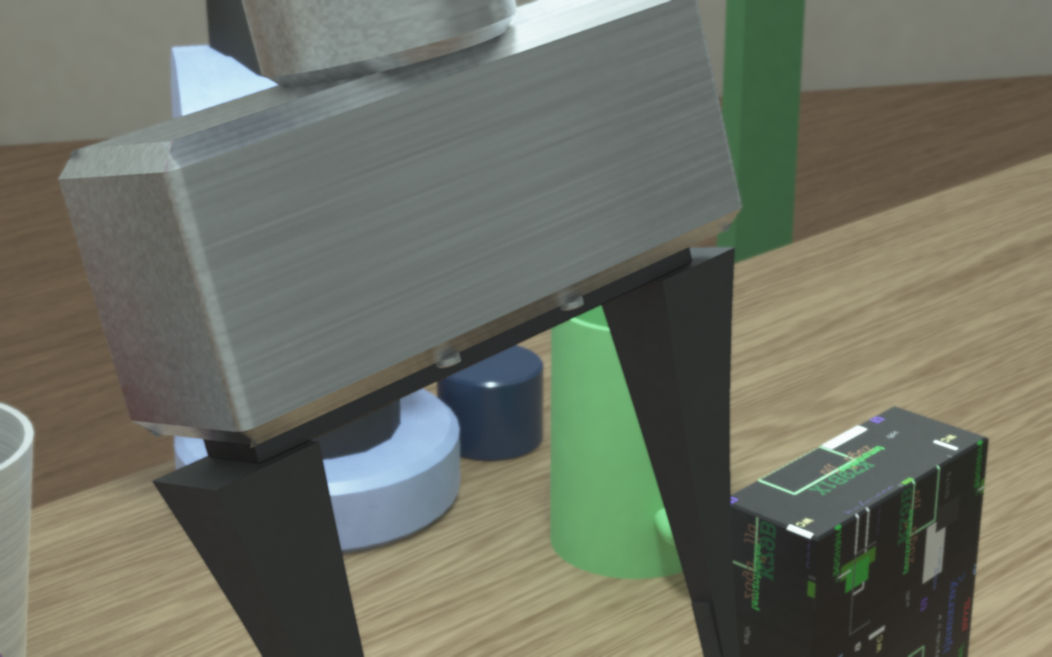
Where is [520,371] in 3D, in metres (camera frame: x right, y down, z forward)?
(-0.003, 0.021, 0.975)

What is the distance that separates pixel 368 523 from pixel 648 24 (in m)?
0.501

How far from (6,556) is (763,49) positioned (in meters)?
1.907

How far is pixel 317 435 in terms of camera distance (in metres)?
0.380

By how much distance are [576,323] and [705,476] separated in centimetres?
38.9

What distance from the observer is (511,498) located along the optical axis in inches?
37.11

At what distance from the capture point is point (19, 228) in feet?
11.212

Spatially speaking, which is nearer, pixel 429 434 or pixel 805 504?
pixel 805 504

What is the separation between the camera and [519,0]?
13.056ft

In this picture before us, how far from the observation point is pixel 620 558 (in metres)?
0.870

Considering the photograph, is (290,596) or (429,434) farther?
(429,434)

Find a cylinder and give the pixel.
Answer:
(497, 405)

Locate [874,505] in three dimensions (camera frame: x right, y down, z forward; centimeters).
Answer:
(10.0, 5.1, 58.4)

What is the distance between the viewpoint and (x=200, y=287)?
1.150 ft

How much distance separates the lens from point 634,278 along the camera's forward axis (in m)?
0.434

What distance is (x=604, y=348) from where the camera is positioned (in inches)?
32.91

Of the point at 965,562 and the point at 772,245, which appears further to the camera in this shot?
the point at 772,245

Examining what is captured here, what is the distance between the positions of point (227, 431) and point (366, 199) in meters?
0.049
